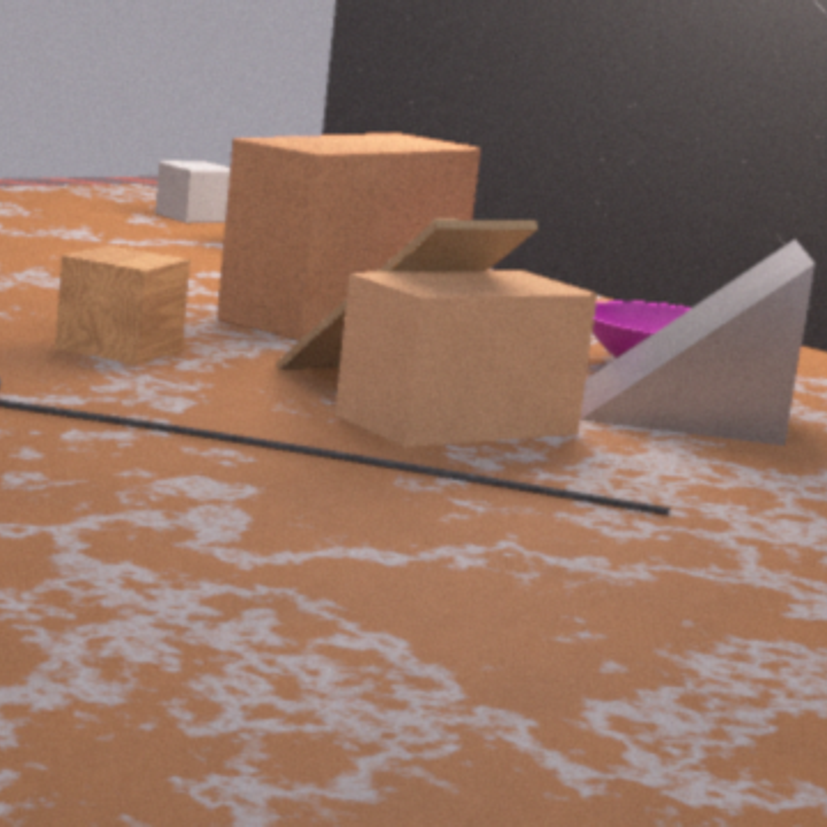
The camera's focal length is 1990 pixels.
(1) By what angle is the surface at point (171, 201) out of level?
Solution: 90°
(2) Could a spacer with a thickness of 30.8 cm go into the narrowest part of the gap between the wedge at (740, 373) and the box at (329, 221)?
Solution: no
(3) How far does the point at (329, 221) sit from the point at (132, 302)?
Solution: 16.5 cm
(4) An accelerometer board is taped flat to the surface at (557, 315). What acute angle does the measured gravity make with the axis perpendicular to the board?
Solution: 90°
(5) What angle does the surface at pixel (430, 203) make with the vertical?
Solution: 0°
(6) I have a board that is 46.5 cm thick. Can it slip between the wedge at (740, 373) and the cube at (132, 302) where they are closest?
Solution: no
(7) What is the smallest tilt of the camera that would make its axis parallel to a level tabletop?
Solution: 13°
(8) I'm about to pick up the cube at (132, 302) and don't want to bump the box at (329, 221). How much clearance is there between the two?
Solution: 9.0 cm
